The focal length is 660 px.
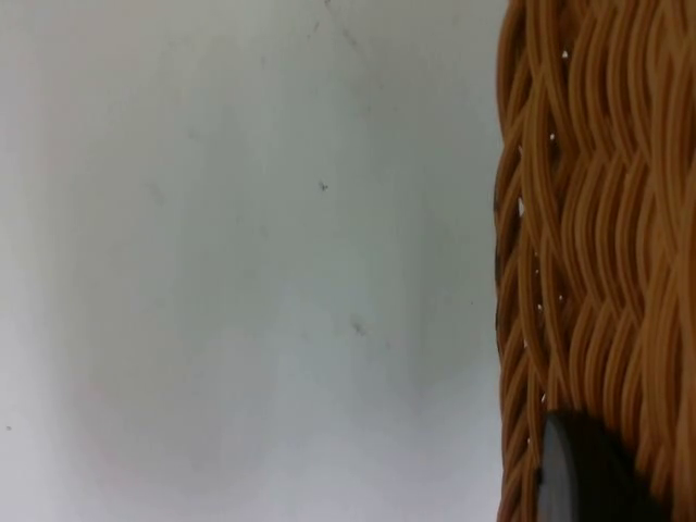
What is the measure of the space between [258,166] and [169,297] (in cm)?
5.7

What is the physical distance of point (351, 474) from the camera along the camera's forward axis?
27.1 cm

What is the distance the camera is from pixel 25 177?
8.08 inches

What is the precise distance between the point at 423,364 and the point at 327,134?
0.105m

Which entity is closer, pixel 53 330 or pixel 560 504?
pixel 560 504

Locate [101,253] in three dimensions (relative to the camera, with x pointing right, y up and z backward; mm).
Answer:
(-81, 6, -218)

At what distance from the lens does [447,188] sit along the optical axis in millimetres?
284

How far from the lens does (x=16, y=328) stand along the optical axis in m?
0.207

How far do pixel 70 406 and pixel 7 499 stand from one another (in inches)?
1.30

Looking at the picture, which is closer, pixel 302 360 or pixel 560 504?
pixel 560 504

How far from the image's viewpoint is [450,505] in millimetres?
297

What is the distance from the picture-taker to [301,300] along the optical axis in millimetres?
254

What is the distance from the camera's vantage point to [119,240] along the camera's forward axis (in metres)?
0.220

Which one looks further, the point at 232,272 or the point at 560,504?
the point at 232,272

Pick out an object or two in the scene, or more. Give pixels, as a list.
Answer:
- wicker wall (593, 218)

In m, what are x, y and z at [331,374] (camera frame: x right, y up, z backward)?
(-0.008, -0.040, -0.264)

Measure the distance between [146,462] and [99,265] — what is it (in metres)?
0.069

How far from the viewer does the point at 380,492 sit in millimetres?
279
